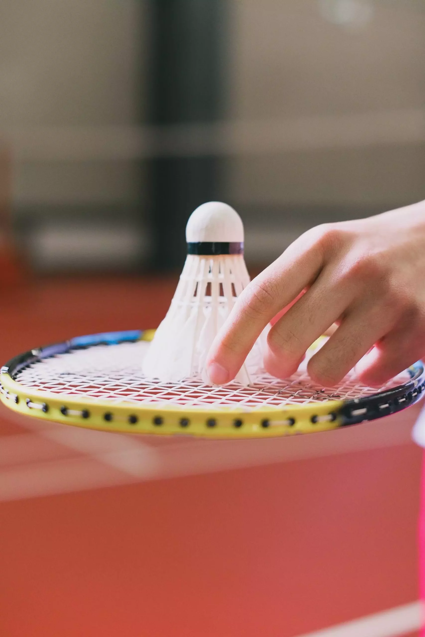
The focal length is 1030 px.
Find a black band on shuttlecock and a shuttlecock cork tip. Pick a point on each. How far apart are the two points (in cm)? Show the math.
Black band on shuttlecock: at (215, 248), depth ≈ 49.0 cm
Shuttlecock cork tip: at (214, 224), depth ≈ 48.4 cm
Offset in the image plane ≈ 1.1 cm
Depth offset = 49.0 − 48.4 = 0.6 cm
Distance = √(offset in the image plane² + depth offset²) = √(1.1² + 0.6²) = 1.3 cm
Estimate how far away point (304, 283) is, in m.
0.44
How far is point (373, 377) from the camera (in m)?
0.45
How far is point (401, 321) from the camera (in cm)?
43.8
